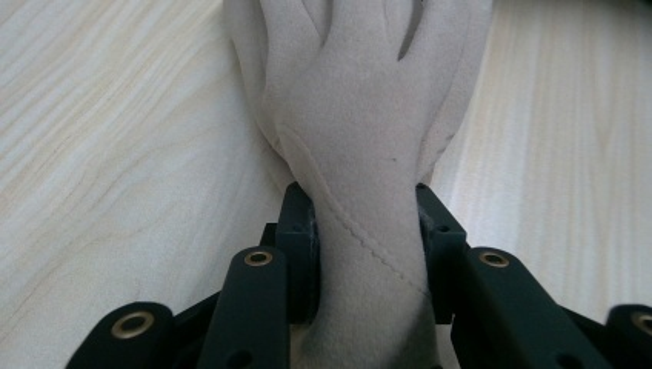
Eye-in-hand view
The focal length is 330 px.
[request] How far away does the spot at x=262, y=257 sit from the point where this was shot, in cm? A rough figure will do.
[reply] 7 centimeters.
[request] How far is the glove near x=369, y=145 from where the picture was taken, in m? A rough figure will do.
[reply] 0.09 meters.
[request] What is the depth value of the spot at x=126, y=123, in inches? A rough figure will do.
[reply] 5 inches.
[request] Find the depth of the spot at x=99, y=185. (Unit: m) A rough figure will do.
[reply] 0.12 meters.
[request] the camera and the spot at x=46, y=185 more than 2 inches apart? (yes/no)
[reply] Yes.
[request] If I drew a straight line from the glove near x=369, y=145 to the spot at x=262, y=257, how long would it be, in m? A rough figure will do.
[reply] 0.04 meters.
